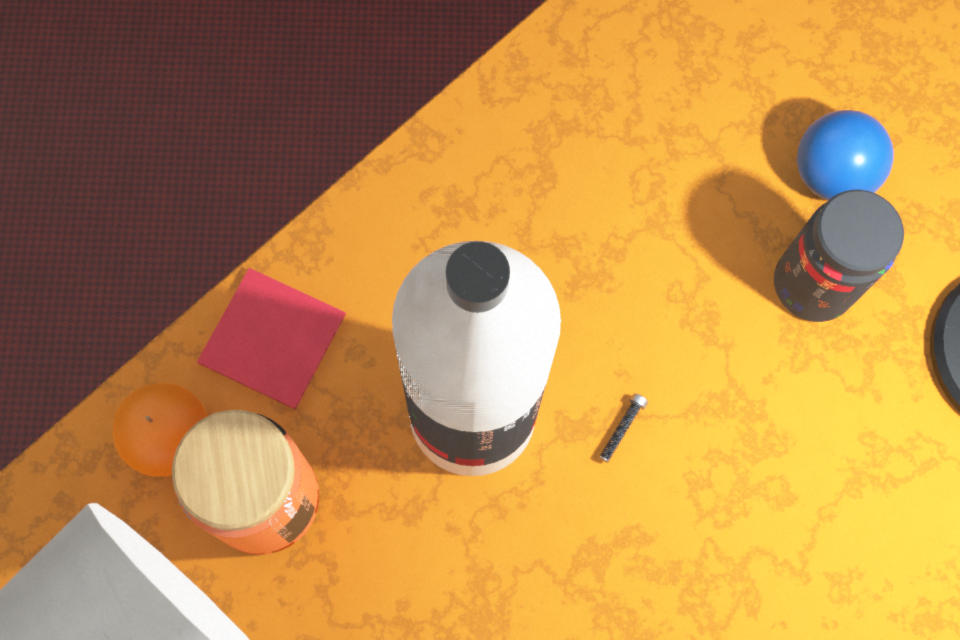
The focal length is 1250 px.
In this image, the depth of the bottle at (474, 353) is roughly 613 mm.
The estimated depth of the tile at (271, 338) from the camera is 883 mm.
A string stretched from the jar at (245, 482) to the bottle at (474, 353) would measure 197 mm.
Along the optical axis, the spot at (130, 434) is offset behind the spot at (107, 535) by 467 mm.
